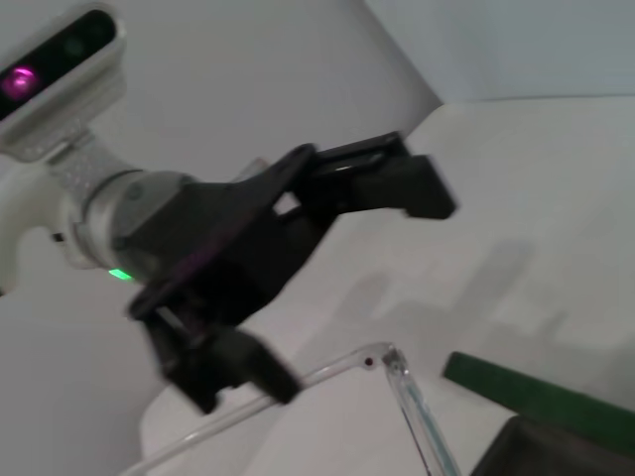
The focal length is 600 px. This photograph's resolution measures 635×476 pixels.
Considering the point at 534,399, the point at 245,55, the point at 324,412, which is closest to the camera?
the point at 534,399

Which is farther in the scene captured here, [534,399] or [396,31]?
[396,31]

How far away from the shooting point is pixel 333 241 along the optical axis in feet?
2.576

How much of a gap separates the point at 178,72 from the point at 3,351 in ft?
1.283

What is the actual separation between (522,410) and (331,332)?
0.265m

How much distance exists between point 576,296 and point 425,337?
5.19 inches

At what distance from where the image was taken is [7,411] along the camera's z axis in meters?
0.738

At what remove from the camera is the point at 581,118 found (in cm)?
61.0

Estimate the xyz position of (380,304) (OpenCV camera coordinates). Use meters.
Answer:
(0.056, 0.066, 0.601)

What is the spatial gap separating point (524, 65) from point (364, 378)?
386 millimetres

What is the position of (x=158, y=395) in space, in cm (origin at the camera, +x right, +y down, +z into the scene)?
(-21.9, 20.6, 79.9)

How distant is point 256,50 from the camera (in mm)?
746

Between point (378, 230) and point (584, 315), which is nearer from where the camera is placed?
point (584, 315)

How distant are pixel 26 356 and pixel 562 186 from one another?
63.1cm

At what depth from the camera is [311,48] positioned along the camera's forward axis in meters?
0.770

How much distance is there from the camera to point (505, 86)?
730 millimetres

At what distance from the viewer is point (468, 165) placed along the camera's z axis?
0.696 meters

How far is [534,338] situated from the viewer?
0.429m

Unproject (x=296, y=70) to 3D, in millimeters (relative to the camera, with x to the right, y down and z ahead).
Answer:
(-36, -216, 769)

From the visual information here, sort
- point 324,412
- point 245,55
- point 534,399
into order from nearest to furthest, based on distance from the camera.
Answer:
1. point 534,399
2. point 324,412
3. point 245,55

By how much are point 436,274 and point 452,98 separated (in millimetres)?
362

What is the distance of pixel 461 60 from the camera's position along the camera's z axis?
755 mm

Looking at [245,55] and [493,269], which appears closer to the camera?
[493,269]
